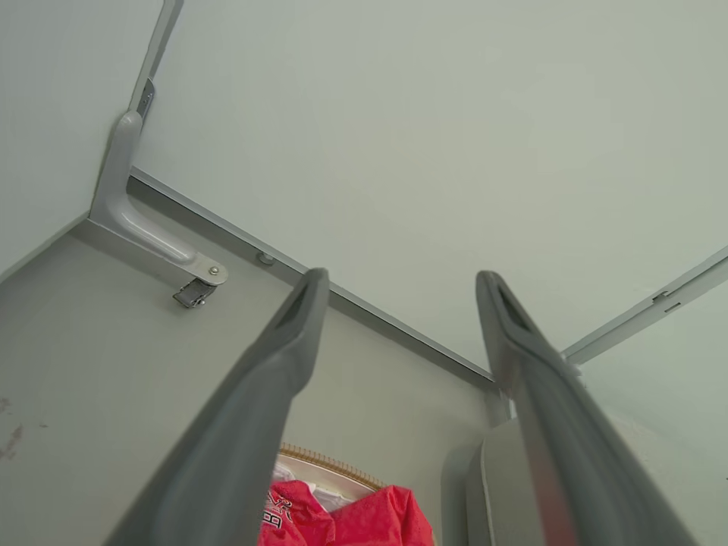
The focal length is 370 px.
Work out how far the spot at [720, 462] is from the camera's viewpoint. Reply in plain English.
The camera is 42.4 inches from the spot at [720, 462].

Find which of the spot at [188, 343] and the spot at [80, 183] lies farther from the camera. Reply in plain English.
The spot at [188, 343] lies farther out.

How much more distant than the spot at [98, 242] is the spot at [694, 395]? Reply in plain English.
My estimate is 10.8 inches.

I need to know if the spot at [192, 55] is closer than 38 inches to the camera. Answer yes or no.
yes

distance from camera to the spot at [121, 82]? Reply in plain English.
Looks like 16.2 inches.

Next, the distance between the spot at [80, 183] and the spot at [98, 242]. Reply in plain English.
Straight line: 6.9 inches.

